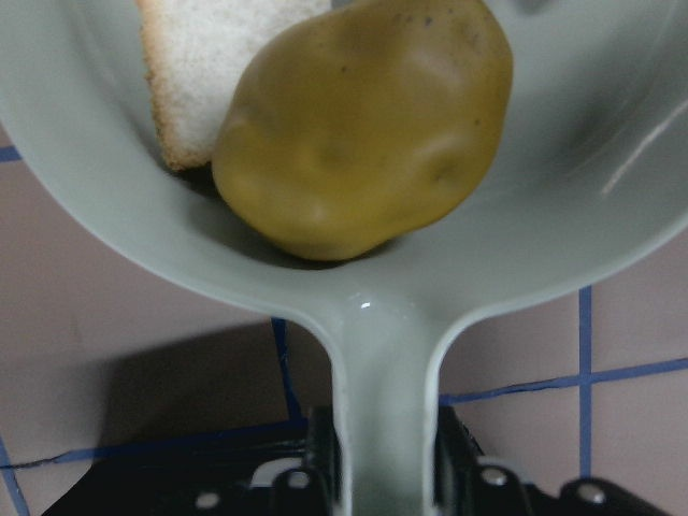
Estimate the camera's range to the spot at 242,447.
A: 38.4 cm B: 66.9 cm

A: 38.4 cm

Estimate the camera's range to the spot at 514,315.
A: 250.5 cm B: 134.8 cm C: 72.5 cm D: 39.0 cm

D: 39.0 cm

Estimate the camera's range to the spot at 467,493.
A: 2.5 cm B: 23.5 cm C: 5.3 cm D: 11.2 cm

D: 11.2 cm

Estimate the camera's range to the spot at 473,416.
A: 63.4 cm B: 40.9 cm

B: 40.9 cm

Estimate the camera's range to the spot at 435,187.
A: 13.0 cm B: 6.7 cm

A: 13.0 cm

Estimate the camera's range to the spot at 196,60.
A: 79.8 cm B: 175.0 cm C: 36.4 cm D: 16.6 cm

D: 16.6 cm

